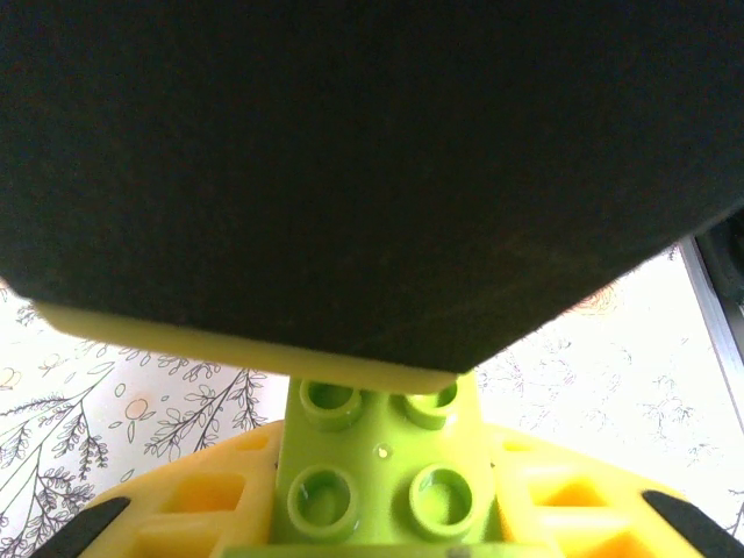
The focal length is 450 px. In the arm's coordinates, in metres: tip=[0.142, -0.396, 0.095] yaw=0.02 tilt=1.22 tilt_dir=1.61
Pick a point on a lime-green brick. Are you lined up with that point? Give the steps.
Lime-green brick: pixel (377, 465)
Spot straight below the gripper: (384, 445)
Offset right in the picture ≈ 0.000 m
Offset up in the picture ≈ -0.012 m
Picture right, in the arm's axes = (cos(yaw), sin(yaw)) = (cos(0.02), sin(0.02)) = (1.000, 0.020)
Picture up, in the arm's axes = (-sin(yaw), cos(yaw)) = (-0.020, 1.000)
Move = offset right · picture right + offset up · picture up = 0.000 · (1.000, 0.020) + (-0.012) · (-0.020, 1.000) = (0.000, -0.012) m
Target = tip + move = (0.142, -0.396) + (0.000, -0.012) = (0.142, -0.408) m
Length of the move = √(0.000² + (-0.012)²) = 0.012 m
Lined up (within 0.02 m)? 0.012 < 0.02, so yes
